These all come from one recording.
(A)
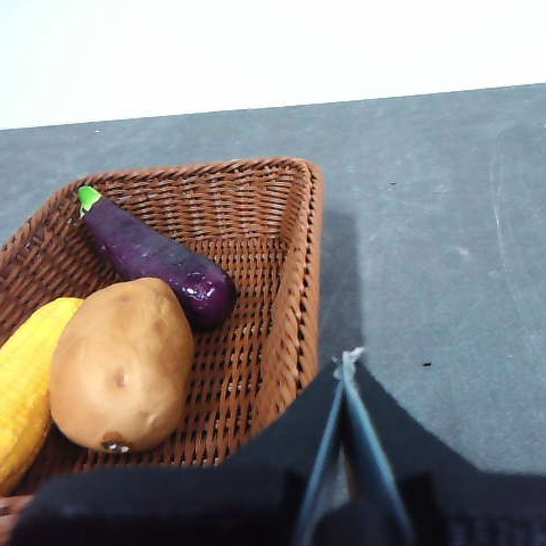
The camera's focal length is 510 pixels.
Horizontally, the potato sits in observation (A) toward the left.
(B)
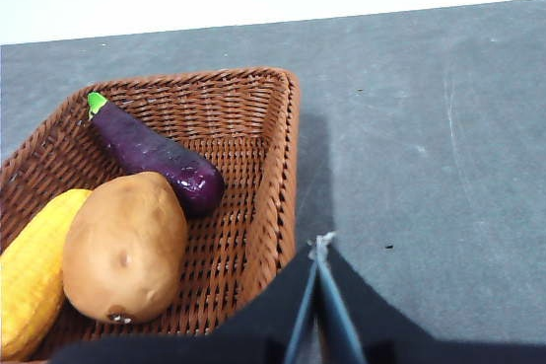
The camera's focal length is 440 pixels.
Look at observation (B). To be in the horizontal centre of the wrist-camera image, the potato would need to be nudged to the right.
